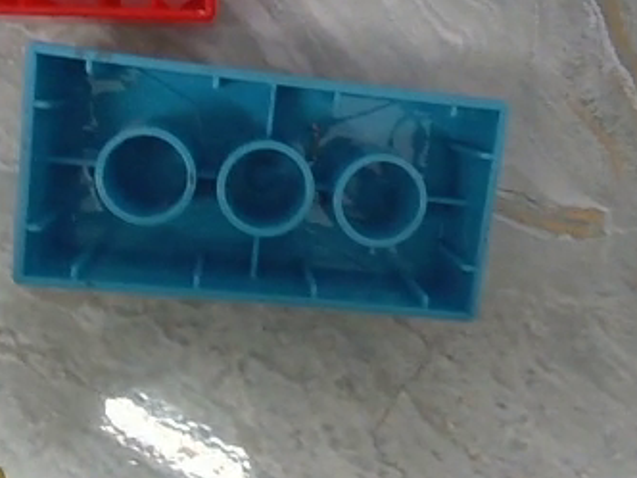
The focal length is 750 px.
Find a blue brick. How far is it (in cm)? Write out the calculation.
Location: (179, 179)
Edge pixels: (22, 163), (492, 206)
Size in the image = √((492 - 22)² + (206 - 163)²) = 472 px
True size ≈ 6.3 cm
Distance from the camera = focal length · true size / size in the image = 750 · 6.3 / 472 = 10.0 cm
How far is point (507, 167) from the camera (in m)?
0.129
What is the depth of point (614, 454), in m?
0.141
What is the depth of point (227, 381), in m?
0.128
